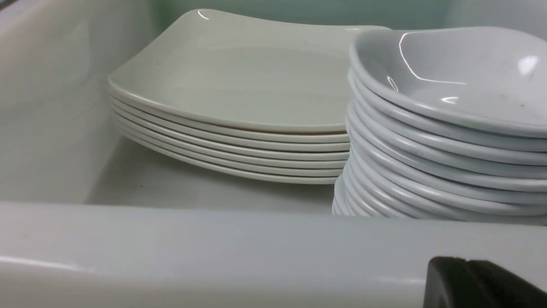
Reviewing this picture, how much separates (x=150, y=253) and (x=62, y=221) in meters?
0.030

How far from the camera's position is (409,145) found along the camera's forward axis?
0.738 feet

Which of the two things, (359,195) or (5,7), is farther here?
(5,7)

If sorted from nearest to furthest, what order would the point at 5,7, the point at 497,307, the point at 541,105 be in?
1. the point at 497,307
2. the point at 541,105
3. the point at 5,7

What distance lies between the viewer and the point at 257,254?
0.138 meters

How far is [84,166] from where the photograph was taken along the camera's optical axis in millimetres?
393

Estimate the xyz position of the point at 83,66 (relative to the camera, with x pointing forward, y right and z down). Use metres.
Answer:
(0.392, -0.145, -0.067)

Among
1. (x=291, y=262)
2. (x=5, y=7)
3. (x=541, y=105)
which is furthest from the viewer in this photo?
(x=5, y=7)

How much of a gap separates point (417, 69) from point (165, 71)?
9.48 inches

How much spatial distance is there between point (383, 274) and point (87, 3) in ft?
1.163

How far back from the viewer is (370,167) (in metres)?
0.252

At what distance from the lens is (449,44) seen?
0.294 meters

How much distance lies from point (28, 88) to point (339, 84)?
10.21 inches

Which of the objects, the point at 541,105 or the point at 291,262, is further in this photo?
the point at 541,105

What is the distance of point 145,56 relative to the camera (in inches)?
17.64

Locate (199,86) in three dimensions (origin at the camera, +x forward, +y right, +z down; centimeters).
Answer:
(44.5, -6.4, -5.8)

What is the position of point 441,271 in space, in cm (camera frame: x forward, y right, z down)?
(10.5, 3.4, 2.4)

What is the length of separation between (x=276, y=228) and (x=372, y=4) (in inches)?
18.87

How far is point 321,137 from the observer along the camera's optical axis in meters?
0.358

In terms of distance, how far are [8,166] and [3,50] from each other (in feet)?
0.219

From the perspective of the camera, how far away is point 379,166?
246 millimetres

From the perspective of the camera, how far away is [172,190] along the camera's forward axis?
401 millimetres

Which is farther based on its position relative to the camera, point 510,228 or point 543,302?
point 510,228
